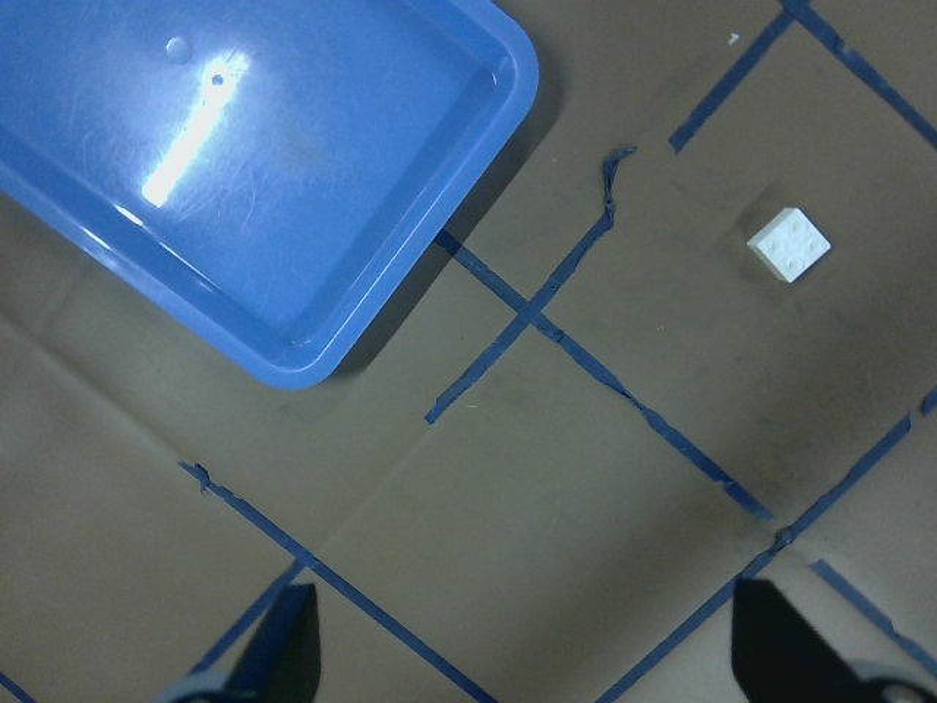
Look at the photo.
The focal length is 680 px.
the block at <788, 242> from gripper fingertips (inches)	12.9
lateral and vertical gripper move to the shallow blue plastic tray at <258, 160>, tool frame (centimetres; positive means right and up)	(-14.9, 14.8)
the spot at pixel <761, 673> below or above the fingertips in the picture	below
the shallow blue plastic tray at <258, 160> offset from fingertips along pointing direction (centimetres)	29.2
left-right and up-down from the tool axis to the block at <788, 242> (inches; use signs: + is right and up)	(7.0, 3.7)
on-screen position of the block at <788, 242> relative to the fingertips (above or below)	above
